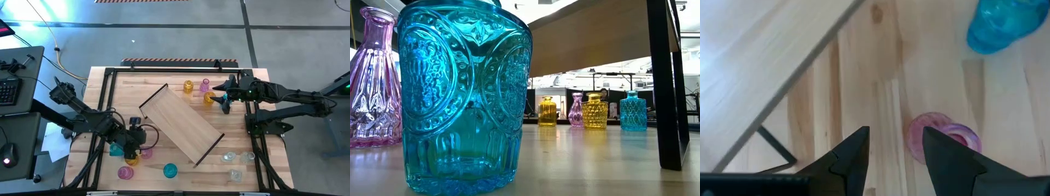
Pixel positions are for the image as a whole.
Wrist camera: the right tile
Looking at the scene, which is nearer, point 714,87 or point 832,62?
point 714,87

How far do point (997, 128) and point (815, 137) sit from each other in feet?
0.852

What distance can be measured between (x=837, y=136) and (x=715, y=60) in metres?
0.171

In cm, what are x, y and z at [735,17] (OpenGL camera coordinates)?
(-12.1, 7.0, -17.5)

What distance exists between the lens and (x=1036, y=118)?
0.256 metres

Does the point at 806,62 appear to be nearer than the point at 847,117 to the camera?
Yes

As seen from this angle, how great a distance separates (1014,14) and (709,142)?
0.306 m

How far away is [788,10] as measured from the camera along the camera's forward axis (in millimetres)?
168

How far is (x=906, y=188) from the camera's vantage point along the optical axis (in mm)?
268

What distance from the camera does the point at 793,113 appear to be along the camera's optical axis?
12.21 inches

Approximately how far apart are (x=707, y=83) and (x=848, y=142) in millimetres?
159

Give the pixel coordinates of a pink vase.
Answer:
[964,135]

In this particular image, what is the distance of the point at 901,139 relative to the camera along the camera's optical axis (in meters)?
0.279

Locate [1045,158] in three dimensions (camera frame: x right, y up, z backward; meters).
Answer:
(0.222, -0.080, -0.247)

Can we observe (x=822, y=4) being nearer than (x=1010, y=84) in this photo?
Yes

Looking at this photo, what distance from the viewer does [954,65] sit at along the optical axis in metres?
0.283

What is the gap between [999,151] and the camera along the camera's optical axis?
0.257 m

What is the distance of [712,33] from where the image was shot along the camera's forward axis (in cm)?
17.6
